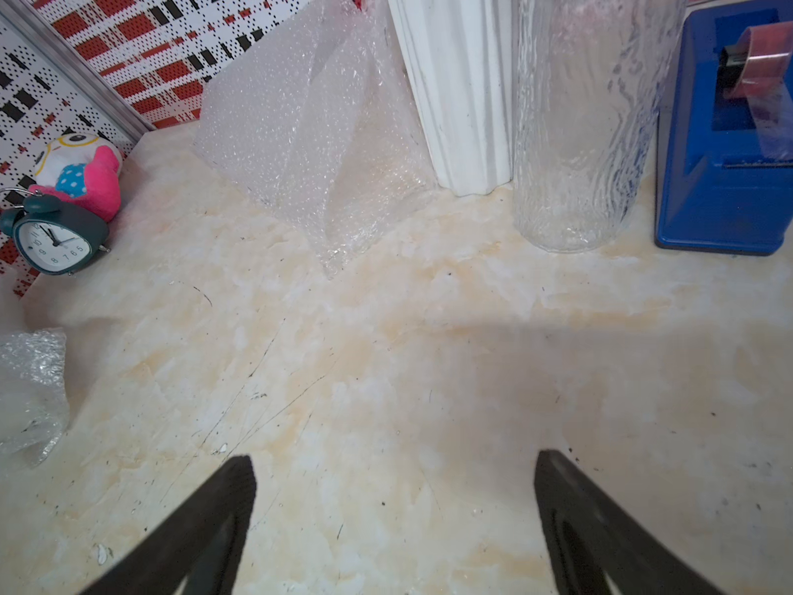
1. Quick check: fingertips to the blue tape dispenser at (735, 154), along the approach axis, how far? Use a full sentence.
The remaining forward travel before the fingers are even with the blue tape dispenser at (735, 154) is 5.1 in.
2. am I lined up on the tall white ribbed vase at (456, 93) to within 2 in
No
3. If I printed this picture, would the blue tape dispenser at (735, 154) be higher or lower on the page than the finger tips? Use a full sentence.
In the picture, the blue tape dispenser at (735, 154) appears higher than the finger tips.
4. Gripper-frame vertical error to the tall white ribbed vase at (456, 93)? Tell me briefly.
Shift 4.0 in up.
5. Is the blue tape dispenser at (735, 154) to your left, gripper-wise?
No
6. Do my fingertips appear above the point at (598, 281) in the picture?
No.
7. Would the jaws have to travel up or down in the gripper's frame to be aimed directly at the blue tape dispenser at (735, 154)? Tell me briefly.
You'd move up.
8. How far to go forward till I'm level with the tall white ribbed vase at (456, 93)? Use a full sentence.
In the pointing direction, the distance still to close between the jaws and the tall white ribbed vase at (456, 93) is 8.1 in.
